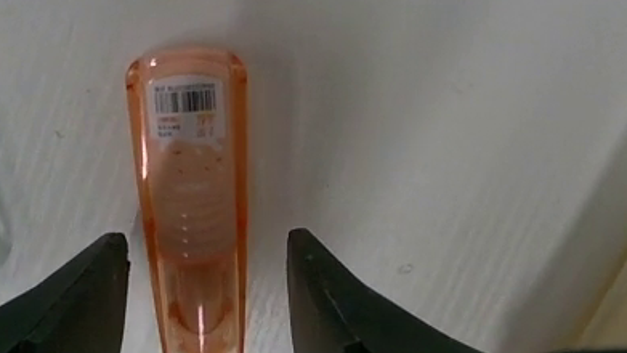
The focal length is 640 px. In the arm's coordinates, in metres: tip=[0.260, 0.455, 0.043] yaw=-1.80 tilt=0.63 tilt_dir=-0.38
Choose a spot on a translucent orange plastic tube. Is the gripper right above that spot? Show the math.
Translucent orange plastic tube: at (191, 191)
Going straight down, the gripper lands at: (207, 245)
Gap right in the picture ≈ -0.003 m
Gap up in the picture ≈ 0.015 m
Picture right, in the arm's axes = (cos(yaw), sin(yaw)) = (cos(-1.80), sin(-1.80)) = (-0.227, -0.974)
Picture up, in the arm's axes = (-sin(yaw), cos(yaw)) = (0.974, -0.227)
Move = gap right * picture right + gap up * picture up = -0.003 * (-0.227, -0.974) + 0.015 * (0.974, -0.227) = (0.015, 0.000) m
Target = tip + move = (0.260, 0.455) + (0.015, 0.000) = (0.275, 0.455) m
Length of the move = sqrt(0.015^2 + 0.000^2) = 0.015 m
Lined up (within 0.02 m)? 0.015 < 0.02, so yes
